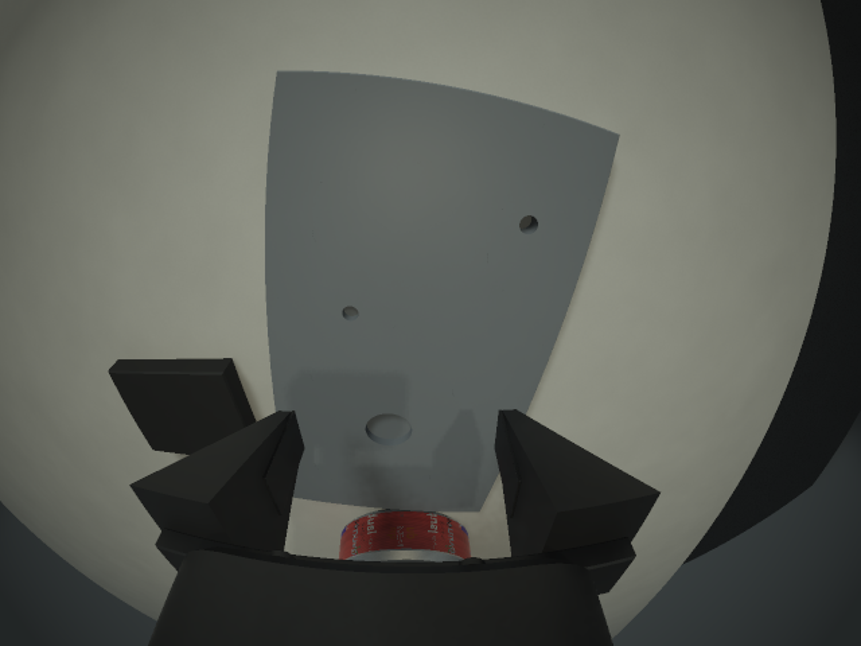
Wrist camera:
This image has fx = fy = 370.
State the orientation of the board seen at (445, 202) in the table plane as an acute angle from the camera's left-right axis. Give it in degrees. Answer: 80 deg
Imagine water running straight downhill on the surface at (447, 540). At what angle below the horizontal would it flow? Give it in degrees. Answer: 90 deg
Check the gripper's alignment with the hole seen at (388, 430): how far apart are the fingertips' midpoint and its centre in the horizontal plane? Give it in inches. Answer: 1.3 inches
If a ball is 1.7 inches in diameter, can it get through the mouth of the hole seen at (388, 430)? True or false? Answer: false
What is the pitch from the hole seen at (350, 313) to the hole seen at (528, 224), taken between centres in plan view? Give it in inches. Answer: 2.6 inches
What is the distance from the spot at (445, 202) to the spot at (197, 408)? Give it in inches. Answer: 5.4 inches
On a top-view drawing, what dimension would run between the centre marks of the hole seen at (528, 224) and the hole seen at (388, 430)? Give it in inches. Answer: 4.0 inches
